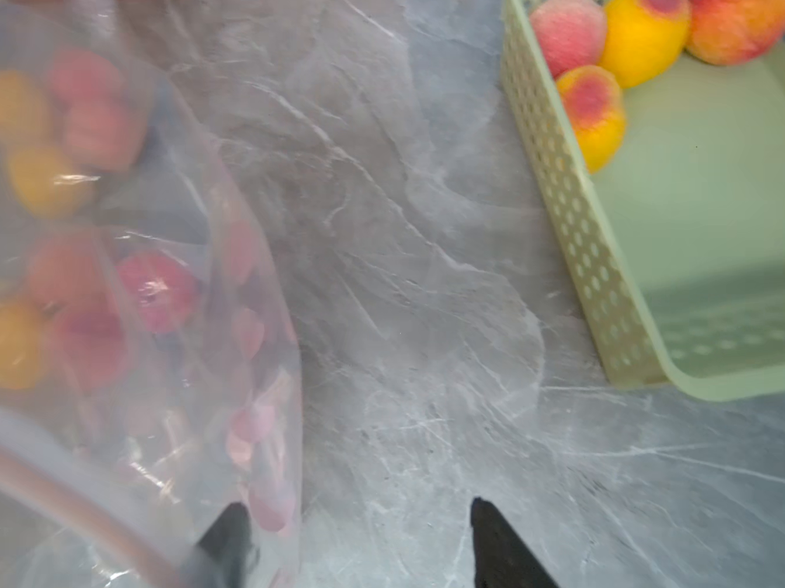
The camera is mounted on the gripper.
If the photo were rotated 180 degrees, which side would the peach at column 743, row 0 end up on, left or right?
left
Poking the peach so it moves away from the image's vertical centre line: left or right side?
left
